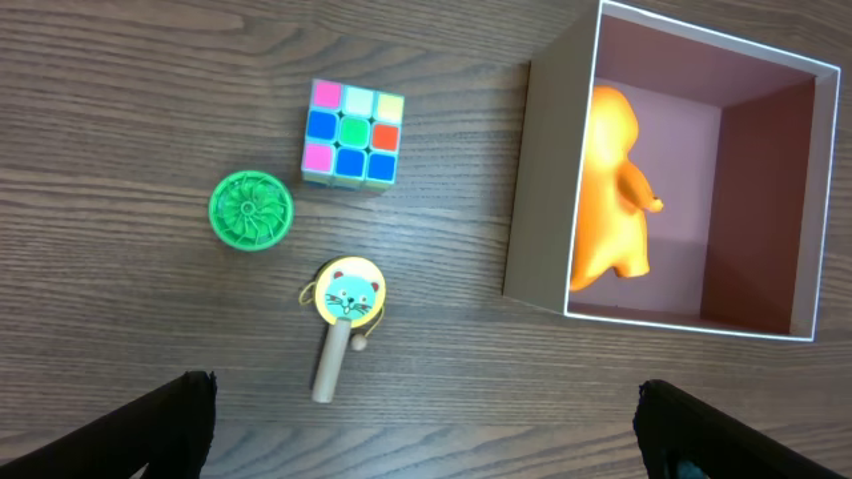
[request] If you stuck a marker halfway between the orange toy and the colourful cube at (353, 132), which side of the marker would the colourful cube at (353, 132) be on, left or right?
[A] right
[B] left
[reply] [B]
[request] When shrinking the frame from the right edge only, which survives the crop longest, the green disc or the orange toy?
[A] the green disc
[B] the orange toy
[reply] [A]
